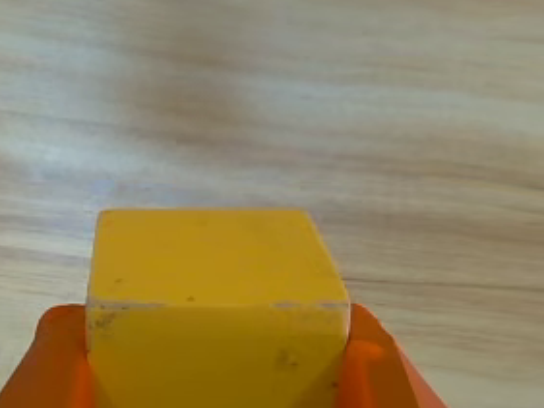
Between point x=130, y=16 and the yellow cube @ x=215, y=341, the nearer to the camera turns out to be the yellow cube @ x=215, y=341.
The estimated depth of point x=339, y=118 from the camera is 0.250 m.
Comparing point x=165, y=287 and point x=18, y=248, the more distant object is point x=18, y=248.
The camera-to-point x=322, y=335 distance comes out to 0.124 m.
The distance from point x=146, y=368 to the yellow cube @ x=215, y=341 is 0.013 m.
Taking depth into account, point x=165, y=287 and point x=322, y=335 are 0.027 m apart.
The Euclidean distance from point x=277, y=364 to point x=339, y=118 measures 0.137 m.
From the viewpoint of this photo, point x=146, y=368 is 0.122 m away.
